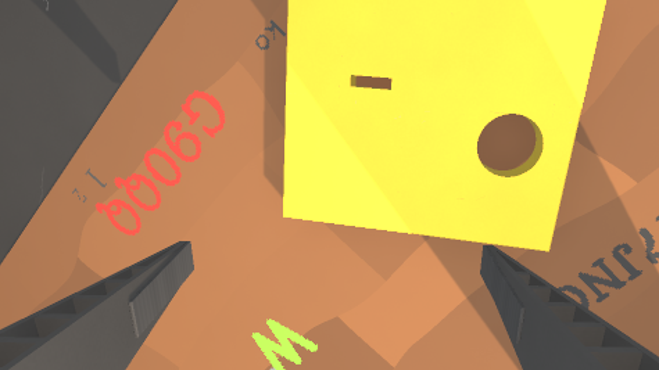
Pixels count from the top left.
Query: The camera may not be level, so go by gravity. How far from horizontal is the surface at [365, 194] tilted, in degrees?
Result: 0
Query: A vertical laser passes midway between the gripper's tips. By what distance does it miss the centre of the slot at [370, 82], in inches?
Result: 2
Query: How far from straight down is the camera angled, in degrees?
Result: 20
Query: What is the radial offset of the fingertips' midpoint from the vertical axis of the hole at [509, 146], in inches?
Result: 3
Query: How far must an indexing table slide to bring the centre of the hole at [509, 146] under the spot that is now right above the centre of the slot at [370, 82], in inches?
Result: 2
